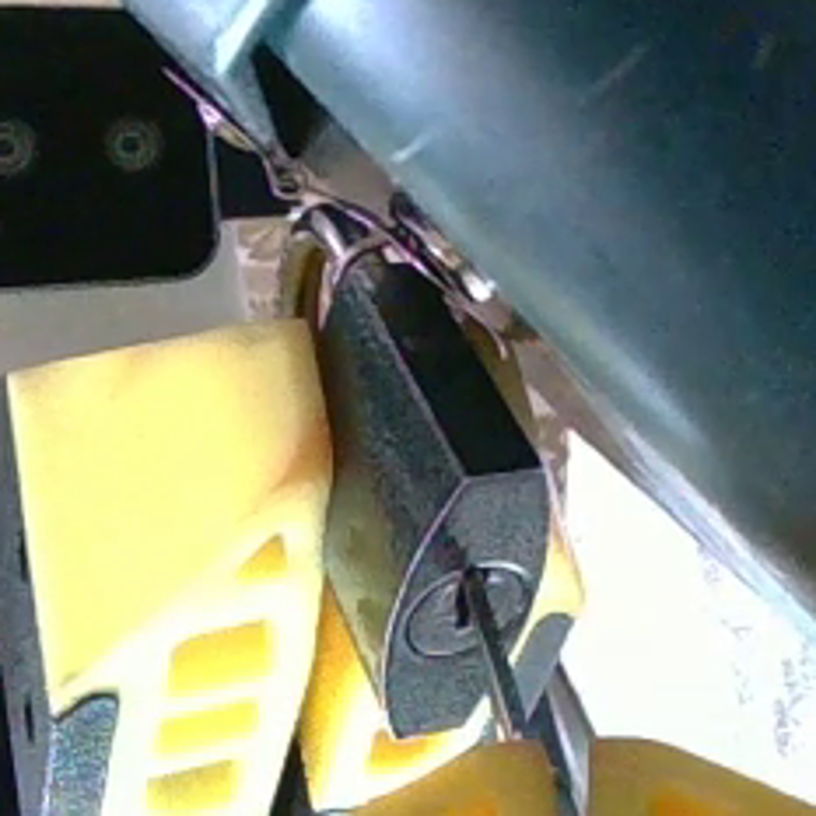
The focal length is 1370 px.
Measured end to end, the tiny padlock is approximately 39 mm.
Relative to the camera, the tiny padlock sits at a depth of 106 mm.
